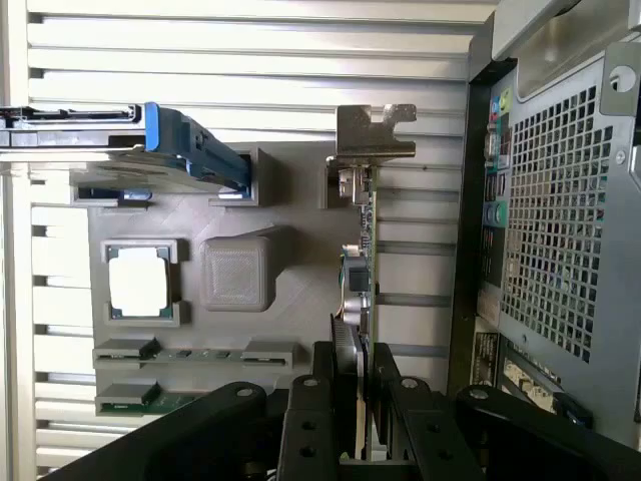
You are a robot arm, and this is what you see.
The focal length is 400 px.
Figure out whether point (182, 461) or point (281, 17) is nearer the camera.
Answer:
point (182, 461)
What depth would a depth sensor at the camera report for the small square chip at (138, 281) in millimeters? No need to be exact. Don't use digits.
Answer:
two hundred eighty-five millimetres
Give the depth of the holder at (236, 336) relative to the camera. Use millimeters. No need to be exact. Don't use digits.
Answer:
three hundred millimetres
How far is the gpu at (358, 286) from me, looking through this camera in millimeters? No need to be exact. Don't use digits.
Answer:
one hundred forty-nine millimetres
